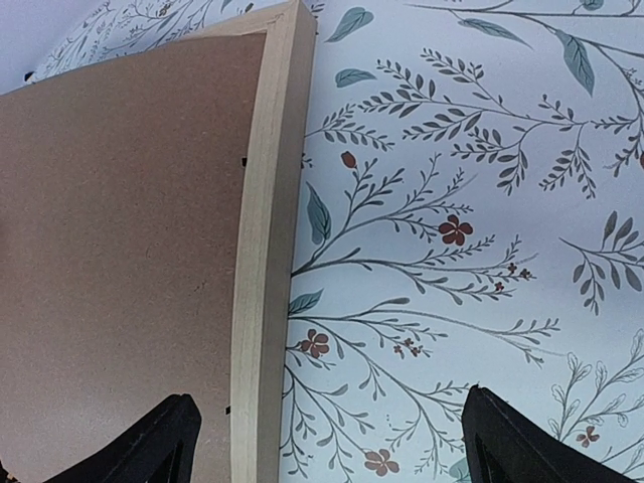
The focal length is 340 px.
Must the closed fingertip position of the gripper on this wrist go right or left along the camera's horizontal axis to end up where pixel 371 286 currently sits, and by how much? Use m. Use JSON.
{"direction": "right", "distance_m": 0.022}

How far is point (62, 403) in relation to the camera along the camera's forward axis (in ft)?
0.673

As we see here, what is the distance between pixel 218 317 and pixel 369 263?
3.20 inches

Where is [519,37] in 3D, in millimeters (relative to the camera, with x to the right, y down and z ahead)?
(102, -105, 137)

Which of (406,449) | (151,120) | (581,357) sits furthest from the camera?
(151,120)

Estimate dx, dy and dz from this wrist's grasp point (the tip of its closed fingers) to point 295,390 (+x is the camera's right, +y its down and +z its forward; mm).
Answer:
(-17, 31, 83)

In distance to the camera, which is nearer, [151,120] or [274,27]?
[274,27]

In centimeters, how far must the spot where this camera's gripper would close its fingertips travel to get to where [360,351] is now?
7.2

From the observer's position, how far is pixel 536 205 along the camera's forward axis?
0.134 meters

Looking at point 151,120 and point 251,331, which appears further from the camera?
point 151,120

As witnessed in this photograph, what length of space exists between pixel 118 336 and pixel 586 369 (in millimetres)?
262

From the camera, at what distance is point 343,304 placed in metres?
0.169

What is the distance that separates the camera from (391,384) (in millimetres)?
156

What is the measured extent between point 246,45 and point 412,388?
206 millimetres

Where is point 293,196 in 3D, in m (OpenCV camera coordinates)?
(-0.016, -0.022, 0.176)

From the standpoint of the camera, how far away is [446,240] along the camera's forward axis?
151 mm

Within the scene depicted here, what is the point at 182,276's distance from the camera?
6.89 inches

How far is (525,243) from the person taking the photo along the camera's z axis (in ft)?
0.446

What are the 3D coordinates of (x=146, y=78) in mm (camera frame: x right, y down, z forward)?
(-121, -110, 195)

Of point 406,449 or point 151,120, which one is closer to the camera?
point 406,449

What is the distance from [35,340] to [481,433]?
0.333 metres

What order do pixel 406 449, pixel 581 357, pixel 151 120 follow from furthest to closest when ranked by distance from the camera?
pixel 151 120 > pixel 406 449 > pixel 581 357

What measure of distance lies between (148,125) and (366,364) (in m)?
0.191

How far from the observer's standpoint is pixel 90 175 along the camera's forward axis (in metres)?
0.206

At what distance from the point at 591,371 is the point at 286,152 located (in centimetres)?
18.5

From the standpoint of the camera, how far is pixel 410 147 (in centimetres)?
16.0

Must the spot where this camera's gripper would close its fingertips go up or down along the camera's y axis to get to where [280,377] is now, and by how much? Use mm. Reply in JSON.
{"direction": "down", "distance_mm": 23}
